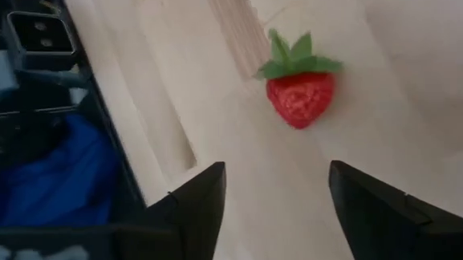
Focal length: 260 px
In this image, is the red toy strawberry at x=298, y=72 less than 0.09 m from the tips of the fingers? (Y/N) Y.
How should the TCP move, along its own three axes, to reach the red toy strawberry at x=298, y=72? Right 0.009 m / up 0.038 m / forward 0.016 m.
